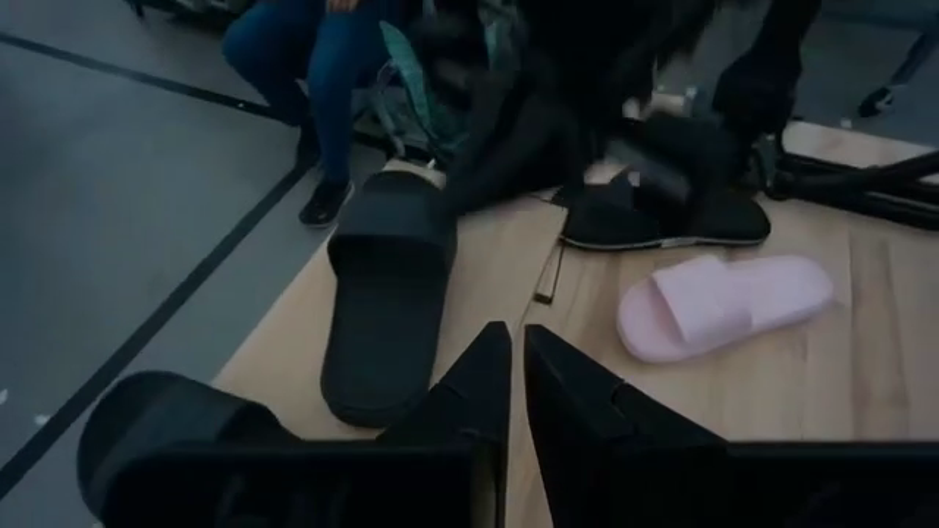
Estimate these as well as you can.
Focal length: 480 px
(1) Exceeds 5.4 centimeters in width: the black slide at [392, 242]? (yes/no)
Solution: Yes
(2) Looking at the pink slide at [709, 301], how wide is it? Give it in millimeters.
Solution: Maybe 95 millimeters.
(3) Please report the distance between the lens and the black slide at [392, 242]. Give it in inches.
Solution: 14.2 inches or so.
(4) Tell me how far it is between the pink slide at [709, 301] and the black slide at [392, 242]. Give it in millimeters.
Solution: 339 millimeters or so.
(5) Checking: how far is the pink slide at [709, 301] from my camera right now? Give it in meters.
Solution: I'd say 0.493 meters.
